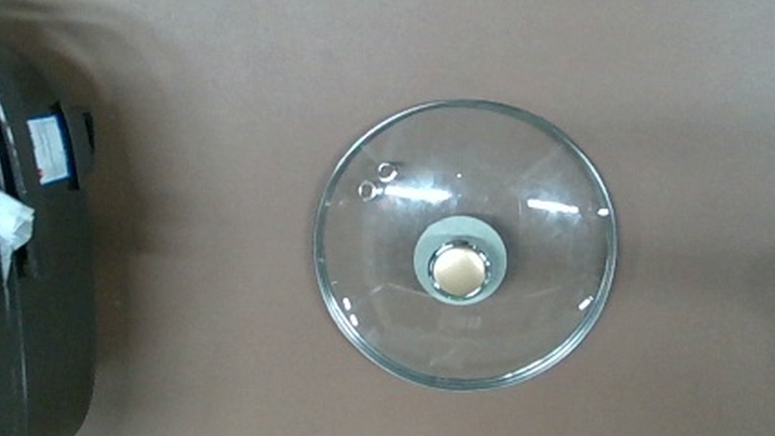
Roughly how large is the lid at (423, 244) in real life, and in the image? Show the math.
Real size ≈ 24.0 cm
Edge pixels: (316, 244), (616, 244)
Size in the image = 616 − 316 = 300 px
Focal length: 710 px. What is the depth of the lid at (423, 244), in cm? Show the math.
Depth = focal length × real size / size in the image = 710 × 24.0 / 300 = 56.8 cm
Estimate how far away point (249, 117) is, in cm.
56.0
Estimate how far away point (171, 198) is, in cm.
58.2
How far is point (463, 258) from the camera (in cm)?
51.0
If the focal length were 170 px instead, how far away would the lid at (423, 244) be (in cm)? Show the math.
Depth = focal length × real size / size in the image = 170 × 24.0 / 300 = 13.6 cm
